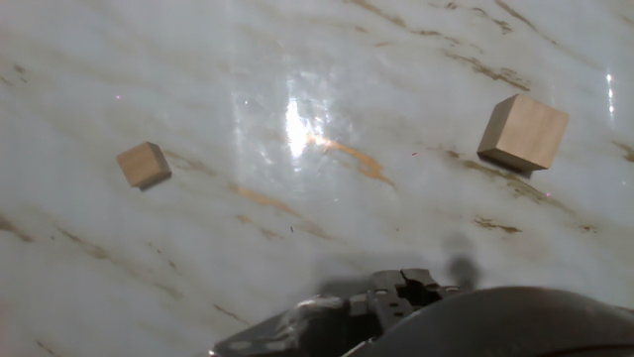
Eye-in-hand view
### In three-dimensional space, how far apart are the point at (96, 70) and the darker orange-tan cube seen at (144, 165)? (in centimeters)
10.9cm

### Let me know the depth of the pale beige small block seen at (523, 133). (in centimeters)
38.1cm

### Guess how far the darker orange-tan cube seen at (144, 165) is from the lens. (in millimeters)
391mm

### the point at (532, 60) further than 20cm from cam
yes

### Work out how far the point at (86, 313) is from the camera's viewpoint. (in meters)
0.412m

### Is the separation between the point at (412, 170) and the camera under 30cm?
no

